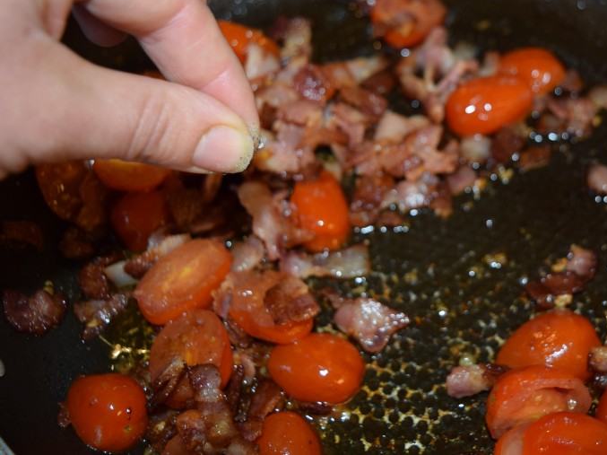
Q1. In this picture, how far from the camera is the charred bacon bit located at (369, 322)?
A1. 15.8 inches

Q2. What's the distance to the halved cherry tomato located at (533, 398) from the camera position?
A2. 14.8 inches

Q3. does the camera sit more than 10 inches from the cherry tomato located at (551, 343)
Reply YES or NO.
A3. YES

Q4. what depth is the spot at pixel (120, 323) at
A4. 15.8 inches

Q5. Say how far the charred bacon bit located at (369, 322) is from the halved cherry tomato located at (533, 398).
A5. 2.3 inches

Q6. Quick one: depth of the spot at pixel (34, 208)?
A6. 16.1 inches

Q7. how far the cherry tomato located at (551, 343) from the spot at pixel (34, 208)
A7. 6.7 inches

